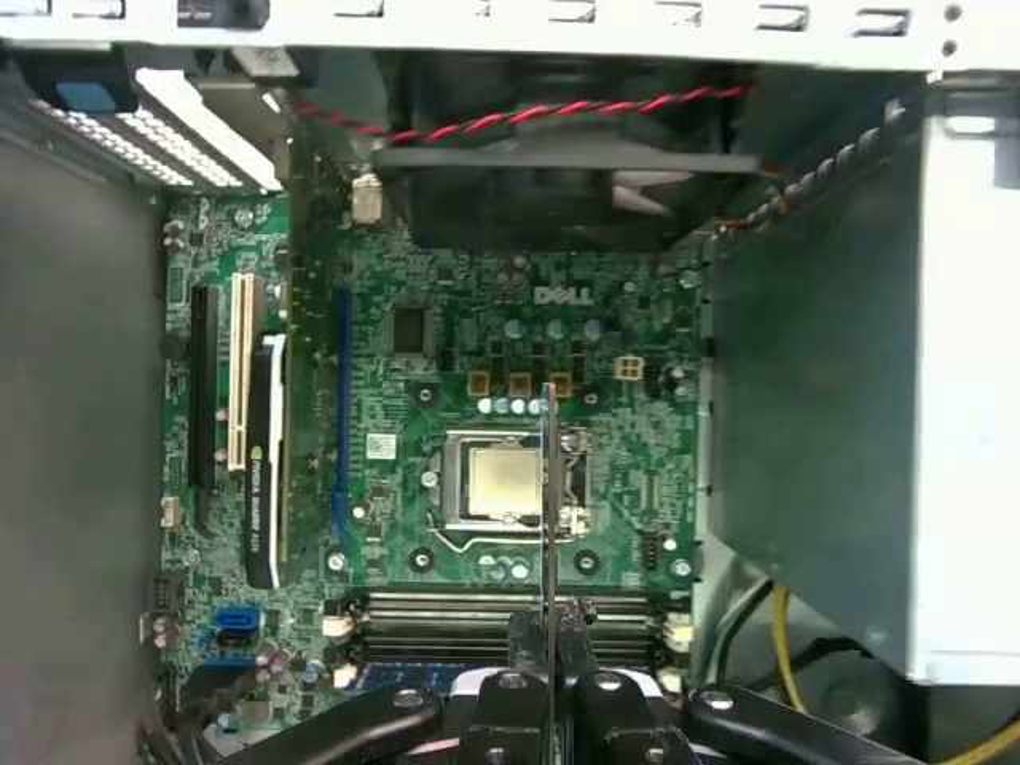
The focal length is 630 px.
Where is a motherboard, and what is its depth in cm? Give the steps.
Position in the image: (356, 478)
Endpoints: (165, 430), (693, 461)
Apparent span = sqrt((693 - 165)^2 + (461 - 430)^2) = 529 px
Real span: about 24.2 cm
Distance = focal length * real span / apparent span = 630 * 24.2 / 529 = 28.8 cm
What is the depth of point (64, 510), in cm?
23.0
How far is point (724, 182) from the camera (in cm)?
16.0
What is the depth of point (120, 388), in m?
0.261
